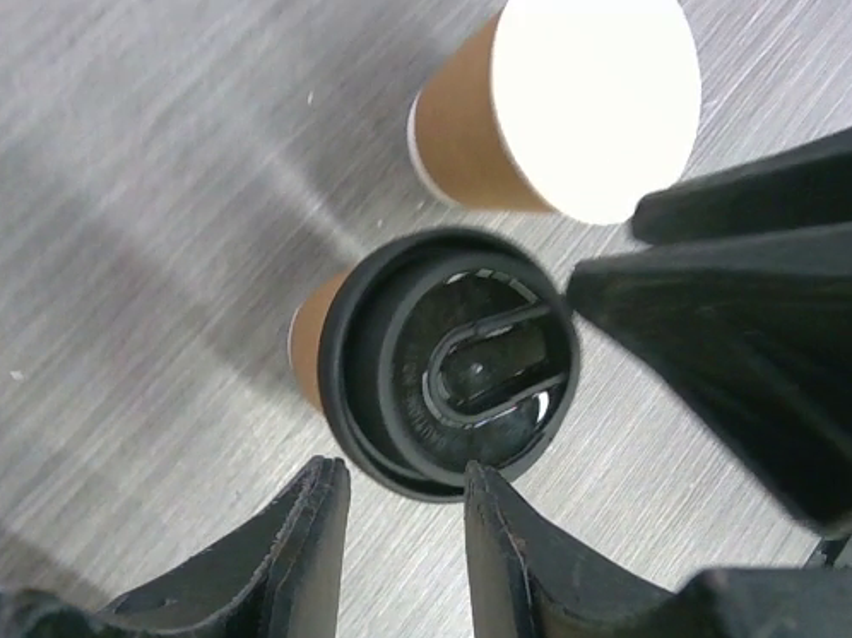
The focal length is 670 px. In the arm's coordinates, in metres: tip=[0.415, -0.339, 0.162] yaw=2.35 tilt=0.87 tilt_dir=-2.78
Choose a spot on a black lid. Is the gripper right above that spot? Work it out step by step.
Black lid: at (447, 370)
Where the gripper would land: (327, 433)
Offset right in the image ≈ 0.032 m
Offset up in the image ≈ 0.017 m
Image right, in the arm's axes = (cos(yaw), sin(yaw)) = (cos(2.35), sin(2.35)) = (-0.703, 0.711)
Image up, in the arm's axes = (-sin(yaw), cos(yaw)) = (-0.711, -0.703)
Move = offset right × image right + offset up × image up = 0.032 × (-0.703, 0.711) + 0.017 × (-0.711, -0.703) = (-0.035, 0.011) m
Goal = tip + move = (0.415, -0.339) + (-0.035, 0.011) = (0.380, -0.328) m
Distance to move = √((-0.035)² + 0.011²) = 0.037 m
Lined up (within 0.02 m)? 0.037 ≥ 0.02, so no
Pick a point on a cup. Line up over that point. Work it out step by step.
Cup: at (565, 110)
Where the gripper would land: (327, 433)
Offset right in the image ≈ 0.082 m
Offset up in the image ≈ 0.100 m
Image right, in the arm's axes = (cos(yaw), sin(yaw)) = (cos(2.35), sin(2.35)) = (-0.703, 0.711)
Image up, in the arm's axes = (-sin(yaw), cos(yaw)) = (-0.711, -0.703)
Move = offset right × image right + offset up × image up = 0.082 × (-0.703, 0.711) + 0.100 × (-0.711, -0.703) = (-0.129, -0.012) m
Goal = tip + move = (0.415, -0.339) + (-0.129, -0.012) = (0.286, -0.351) m
Distance to move = √((-0.129)² + (-0.012)²) = 0.130 m
Lined up before moving (within 0.02 m)? 0.130 ≥ 0.02, so no
